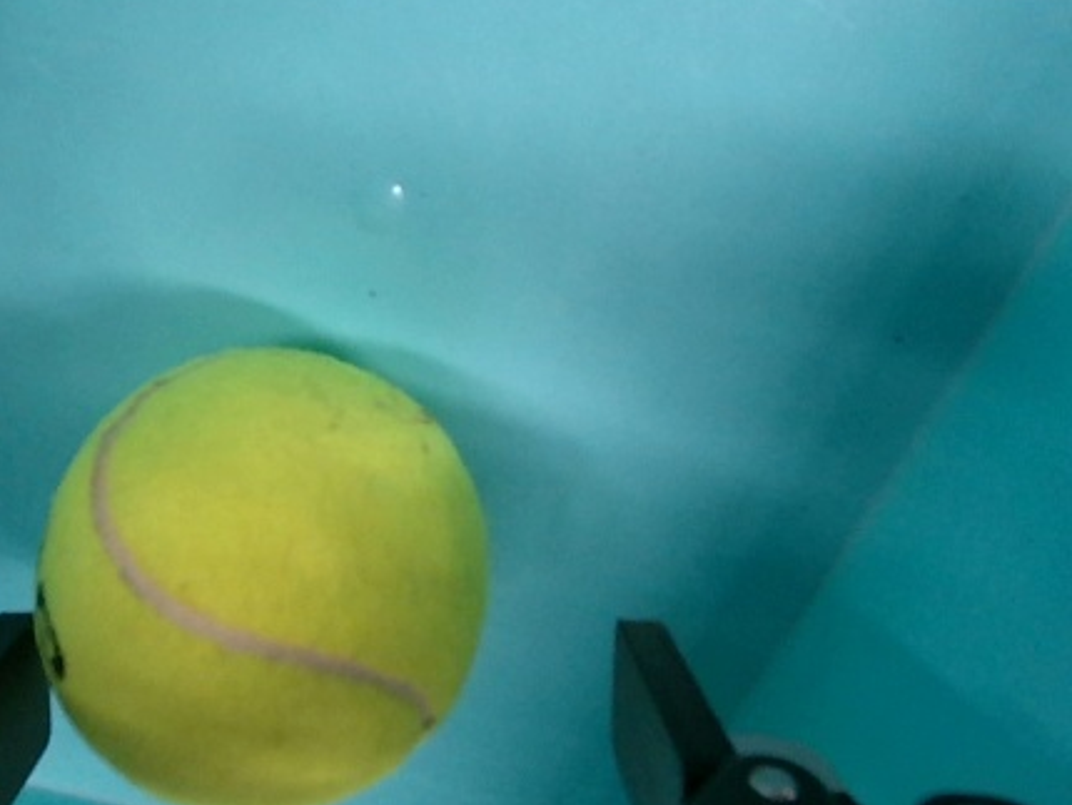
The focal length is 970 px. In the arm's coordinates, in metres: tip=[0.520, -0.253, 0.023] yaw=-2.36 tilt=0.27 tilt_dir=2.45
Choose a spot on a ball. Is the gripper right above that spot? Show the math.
Ball: at (265, 576)
Spot straight below the gripper: (339, 642)
Gap right in the image ≈ -0.007 m
Gap up in the image ≈ 0.038 m
Image right, in the arm's axes = (cos(yaw), sin(yaw)) = (cos(-2.36), sin(-2.36)) = (-0.710, -0.704)
Image up, in the arm's axes = (-sin(yaw), cos(yaw)) = (0.704, -0.710)
Move = gap right * image right + gap up * image up = -0.007 * (-0.710, -0.704) + 0.038 * (0.704, -0.710) = (0.032, -0.022) m
Target = tip + move = (0.520, -0.253) + (0.032, -0.022) = (0.552, -0.275) m
Distance to move = sqrt(0.032^2 + (-0.022)^2) = 0.039 m
Lined up (within 0.02 m)? 0.039 >= 0.02, so no
